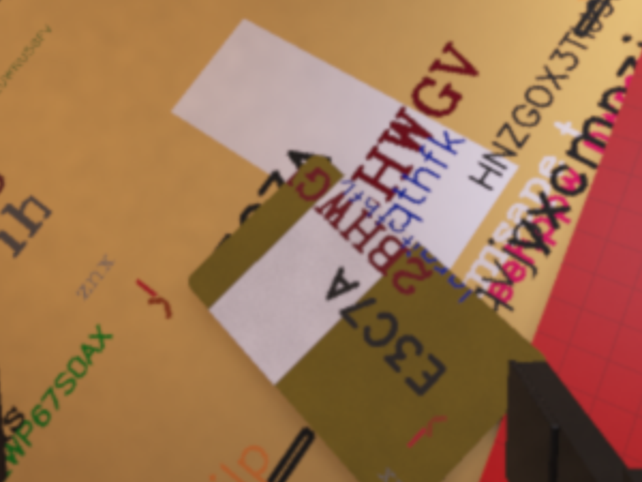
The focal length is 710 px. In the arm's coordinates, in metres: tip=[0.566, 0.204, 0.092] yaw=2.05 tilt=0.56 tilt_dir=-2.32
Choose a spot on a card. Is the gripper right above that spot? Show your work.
Card: pixel (362, 333)
Where the gripper would land: (339, 434)
Offset right in the image ~ 0.006 m
Offset up in the image ~ 0.025 m
Image right, in the arm's axes = (cos(yaw), sin(yaw)) = (cos(2.05), sin(2.05)) = (-0.461, 0.887)
Image up, in the arm's axes = (-sin(yaw), cos(yaw)) = (-0.887, -0.461)
Move = offset right * image right + offset up * image up = 0.006 * (-0.461, 0.887) + 0.025 * (-0.887, -0.461) = (-0.025, -0.006) m
Goal = tip + move = (0.566, 0.204) + (-0.025, -0.006) = (0.541, 0.198) m
Length of the move = sqrt((-0.025)**2 + (-0.006)**2) = 0.026 m
Lined up (within 0.02 m)? 0.026 >= 0.02, so no
